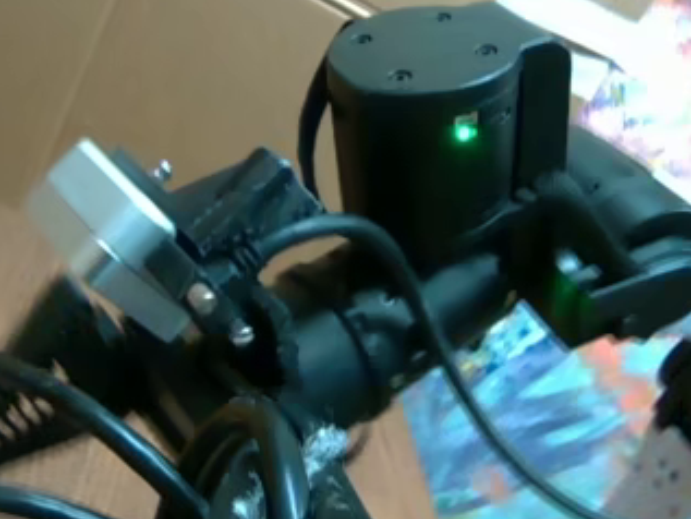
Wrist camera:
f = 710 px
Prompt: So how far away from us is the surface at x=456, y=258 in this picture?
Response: 0.244 metres

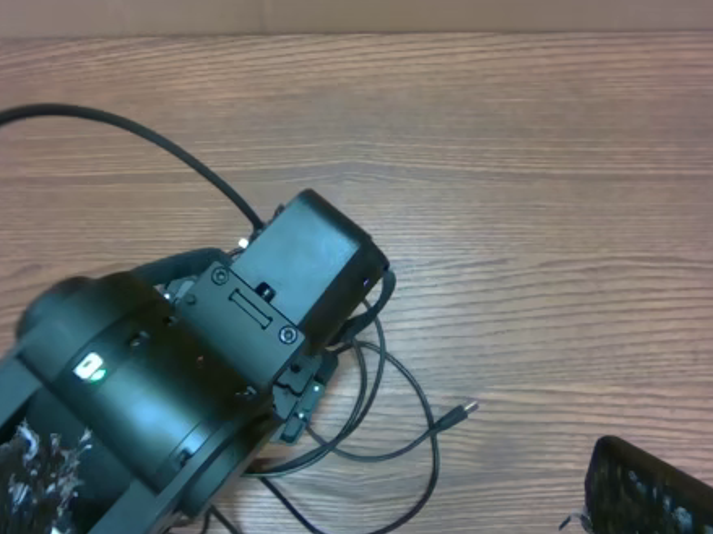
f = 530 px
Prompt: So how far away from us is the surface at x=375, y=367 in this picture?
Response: 0.479 metres

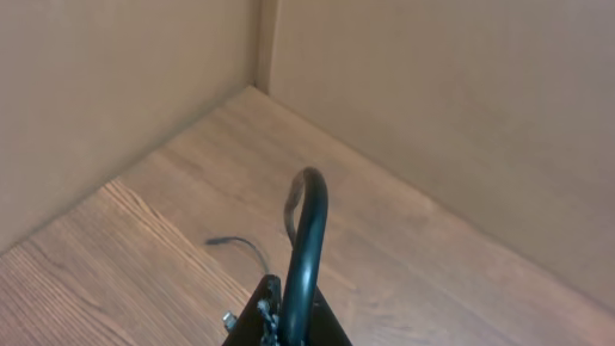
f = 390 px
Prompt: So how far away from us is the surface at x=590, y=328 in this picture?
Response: 0.663 metres

